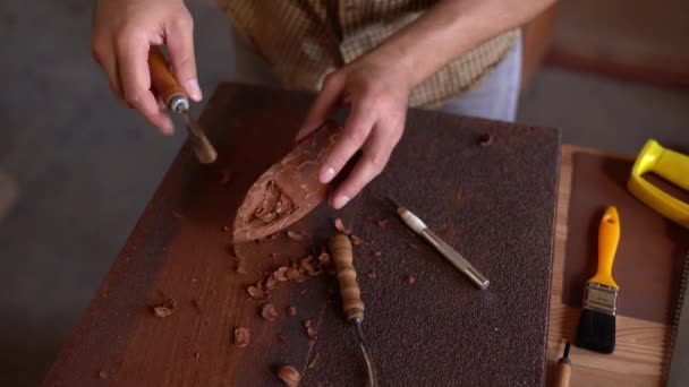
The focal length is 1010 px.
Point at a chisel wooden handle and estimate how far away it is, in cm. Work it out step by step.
Position in the image: (347, 277)
Endpoints: (338, 234), (356, 318)
Size in the image = √((356 − 338)² + (318 − 234)²) = 86 px
Actual size ≈ 9.7 cm
Distance from the camera = focal length × actual size / size in the image = 1010 × 9.7 / 86 = 113.9 cm
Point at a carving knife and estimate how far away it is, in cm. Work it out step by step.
Position in the image: (178, 104)
Endpoints: (149, 51), (211, 162)
Size in the image = √((211 − 149)² + (162 − 51)²) = 127 px
Actual size ≈ 14.7 cm
Distance from the camera = focal length × actual size / size in the image = 1010 × 14.7 / 127 = 116.9 cm
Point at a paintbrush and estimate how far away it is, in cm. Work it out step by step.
Position in the image: (602, 292)
Endpoints: (594, 350), (612, 206)
Size in the image = √((612 − 594)² + (350 − 206)²) = 145 px
Actual size ≈ 16.8 cm
Distance from the camera = focal length × actual size / size in the image = 1010 × 16.8 / 145 = 117.0 cm
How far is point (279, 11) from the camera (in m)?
1.364
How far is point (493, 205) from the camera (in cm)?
123.1
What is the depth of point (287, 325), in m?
1.132
